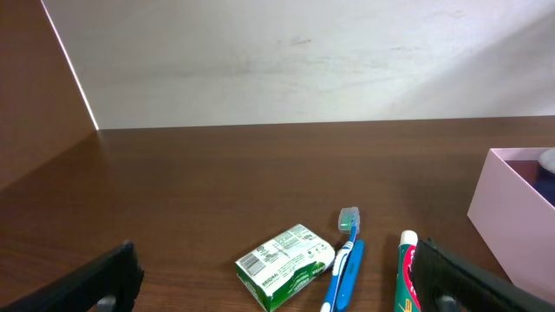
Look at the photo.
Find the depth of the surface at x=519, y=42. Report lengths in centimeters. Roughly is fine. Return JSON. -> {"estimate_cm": 50}
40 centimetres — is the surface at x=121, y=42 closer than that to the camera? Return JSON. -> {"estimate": false}
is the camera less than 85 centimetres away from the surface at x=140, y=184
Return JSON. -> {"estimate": true}
